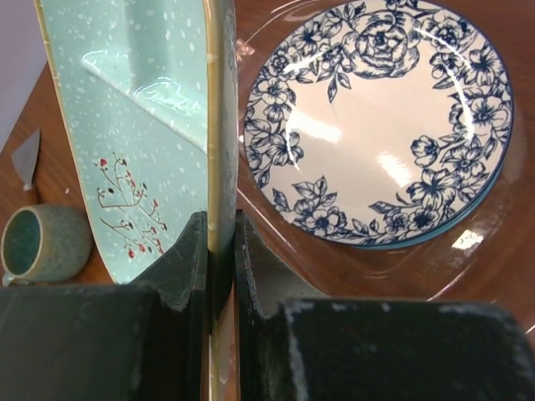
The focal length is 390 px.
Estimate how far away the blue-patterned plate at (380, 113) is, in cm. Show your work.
Physical size ~ 21.3 cm
Opposite edges: (250, 94), (505, 147)
Size in pixels = sqrt((505 - 250)**2 + (147 - 94)**2) = 260 px
Distance = focal length * physical size / size in pixels = 390 * 21.3 / 260 = 31.9 cm
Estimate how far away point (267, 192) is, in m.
0.36
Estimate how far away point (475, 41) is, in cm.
29.5
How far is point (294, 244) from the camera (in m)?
0.40
